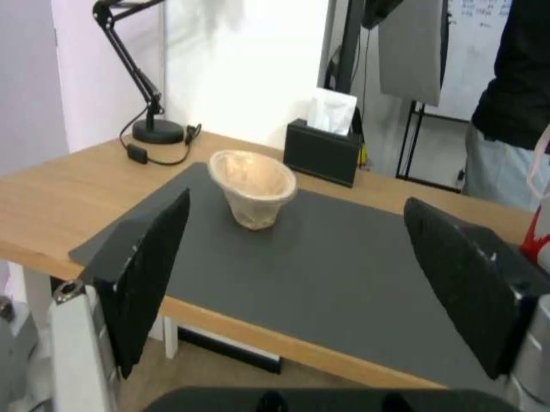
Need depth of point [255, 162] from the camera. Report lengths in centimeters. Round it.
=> 58 centimeters, roughly.
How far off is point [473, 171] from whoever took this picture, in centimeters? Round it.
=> Looks like 122 centimeters.
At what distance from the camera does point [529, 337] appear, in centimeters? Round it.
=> It's roughly 7 centimeters from the lens.
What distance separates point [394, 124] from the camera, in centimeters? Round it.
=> Maybe 304 centimeters.
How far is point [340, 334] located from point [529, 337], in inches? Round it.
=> They're about 11 inches apart.
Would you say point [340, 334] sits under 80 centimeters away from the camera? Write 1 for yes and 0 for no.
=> 1
